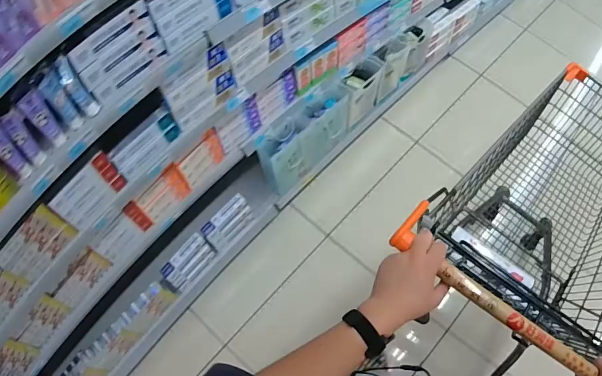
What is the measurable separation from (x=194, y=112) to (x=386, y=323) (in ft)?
2.590

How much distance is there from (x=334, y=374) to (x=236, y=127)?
0.971m

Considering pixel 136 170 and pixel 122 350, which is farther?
pixel 122 350

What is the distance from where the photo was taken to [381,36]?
154.4 cm

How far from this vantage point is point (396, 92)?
1.762m

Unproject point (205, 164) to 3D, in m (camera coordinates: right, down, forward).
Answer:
(-0.298, -0.070, 1.256)

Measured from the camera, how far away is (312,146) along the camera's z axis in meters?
1.511

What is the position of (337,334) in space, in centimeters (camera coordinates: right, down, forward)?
(3.9, 17.8, 48.1)

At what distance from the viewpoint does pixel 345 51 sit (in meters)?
1.431

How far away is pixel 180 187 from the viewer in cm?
122.8

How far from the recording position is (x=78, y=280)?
1090mm

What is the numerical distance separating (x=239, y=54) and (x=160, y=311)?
2.917 feet

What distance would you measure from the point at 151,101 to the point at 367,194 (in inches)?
40.10

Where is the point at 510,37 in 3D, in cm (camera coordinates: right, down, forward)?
(130.4, -98.6, 226.7)

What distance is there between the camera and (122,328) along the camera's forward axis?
1.169 m

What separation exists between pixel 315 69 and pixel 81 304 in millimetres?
1101

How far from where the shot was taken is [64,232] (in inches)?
36.79

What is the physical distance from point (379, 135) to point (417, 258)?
1.305 meters

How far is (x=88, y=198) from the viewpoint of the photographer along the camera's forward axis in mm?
915
